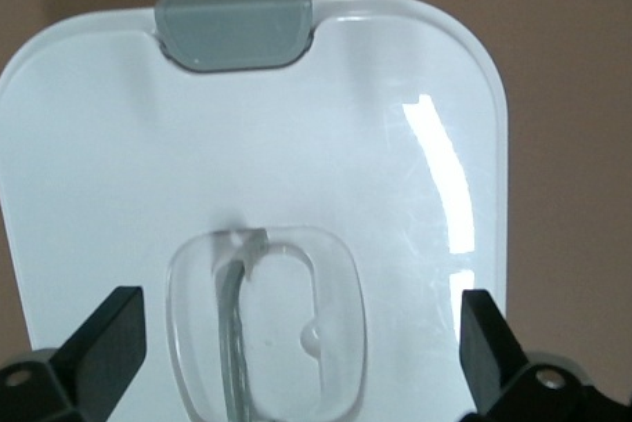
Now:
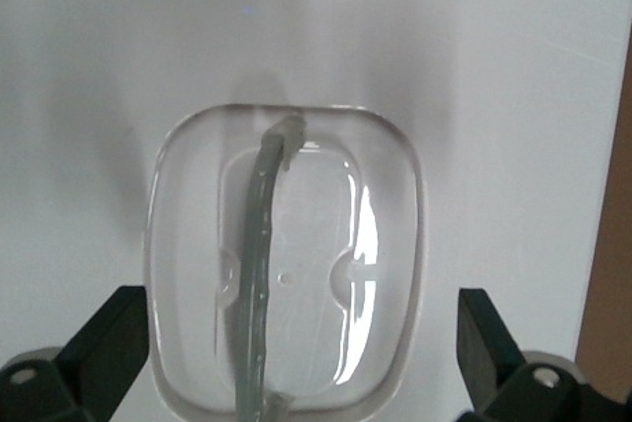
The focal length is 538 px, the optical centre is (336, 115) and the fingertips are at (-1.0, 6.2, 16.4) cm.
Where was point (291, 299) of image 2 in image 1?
[274, 355]
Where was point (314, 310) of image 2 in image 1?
[293, 362]
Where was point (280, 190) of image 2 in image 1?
[253, 282]
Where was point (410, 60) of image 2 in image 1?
[334, 187]
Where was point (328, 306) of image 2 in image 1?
[302, 358]
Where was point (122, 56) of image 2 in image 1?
[131, 209]
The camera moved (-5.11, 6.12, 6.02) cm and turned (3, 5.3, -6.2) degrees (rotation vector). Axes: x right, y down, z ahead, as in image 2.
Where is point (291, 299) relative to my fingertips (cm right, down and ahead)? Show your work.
Match in image 1: (274, 355)
Lens distortion: small
Without the rotation = (274, 355) rotated by (-3, -5.3, 6.2) degrees = (192, 383)
Shift in x = 192 − 291 = -99 px
Pixels from centre = 192 − 336 = -144 px
Depth = (focal length × move right − pixels from centre × move ahead) ÷ shift = (538 × (-5.11) − (-144) × 6.02) ÷ (-99) = (-2749.18 − (-866.88)) ÷ (-99) = -1882.3 ÷ (-99) = 19.0 cm
Right of the camera = (x − centre x) × depth ÷ focal length = (291 − 336) × 19.0 ÷ 538 = -1.6 cm
Down from the camera = (y − centre y) × depth ÷ focal length = (299 − 115) × 19.0 ÷ 538 = 6.5 cm
From the fingertips = (right, down, depth) − fingertips = (-1.6, 6.5, 19.0) − (-1.0, 6.2, 16.4) = (-0.6, 0.3, 2.6) cm
Would the fingertips close on that exact spot? no
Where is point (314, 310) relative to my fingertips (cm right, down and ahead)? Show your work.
Match in image 1: (293, 362)
Lens distortion: small
Without the rotation = (293, 362) rotated by (-3, -5.3, 6.2) degrees = (211, 392)
Shift in x = 211 − 314 = -103 px
Pixels from centre = 211 − 336 = -125 px
Depth = (focal length × move right − pixels from centre × move ahead) ÷ shift = (538 × (-5.11) − (-125) × 6.02) ÷ (-103) = (-2749.18 − (-752.5)) ÷ (-103) = -1996.68 ÷ (-103) = 19.4 cm
Right of the camera = (x − centre x) × depth ÷ focal length = (314 − 336) × 19.4 ÷ 538 = -0.8 cm
Down from the camera = (y − centre y) × depth ÷ focal length = (310 − 115) × 19.4 ÷ 538 = 7.0 cm
From the fingertips = (right, down, depth) − fingertips = (-0.8, 7.0, 19.4) − (-1.0, 6.2, 16.4) = (0.2, 0.8, 3.0) cm
Would the fingertips close on that exact spot? no
